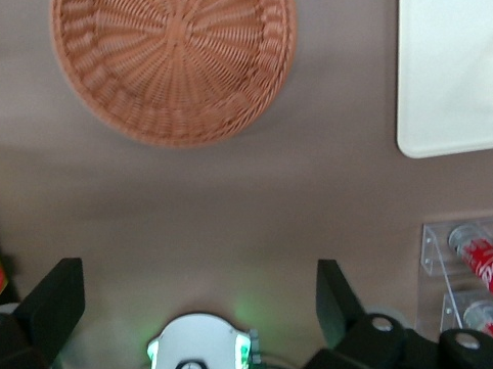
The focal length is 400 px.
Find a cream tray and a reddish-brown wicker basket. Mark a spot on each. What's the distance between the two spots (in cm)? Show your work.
Cream tray: pixel (445, 71), depth: about 54.8 cm
Reddish-brown wicker basket: pixel (174, 17), depth: about 50.8 cm
Gap in the image plane: about 37.5 cm
Depth gap = 54.8 - 50.8 = 4.0 cm
Straight-line distance = sqrt(gap in the image plane^2 + depth gap^2) = sqrt(37.5^2 + 4.0^2) = 37.7 cm
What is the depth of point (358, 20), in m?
0.52
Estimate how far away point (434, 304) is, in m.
0.70
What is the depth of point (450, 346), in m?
0.09
